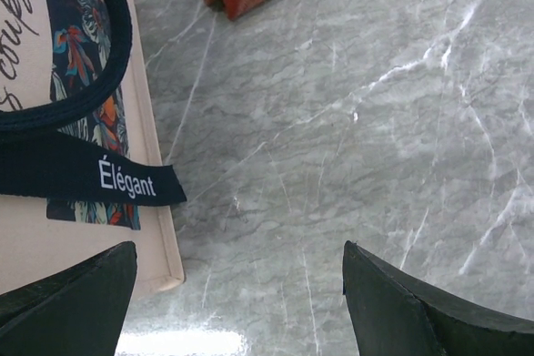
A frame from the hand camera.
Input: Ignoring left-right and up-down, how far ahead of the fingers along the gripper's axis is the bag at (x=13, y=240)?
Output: Estimated 0.012m.
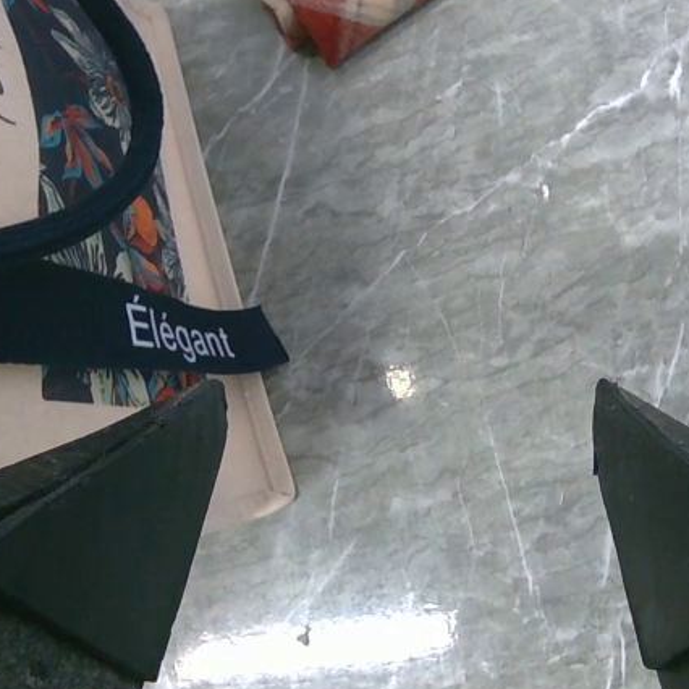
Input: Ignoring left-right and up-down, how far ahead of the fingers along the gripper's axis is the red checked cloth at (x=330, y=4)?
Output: Estimated 0.295m.
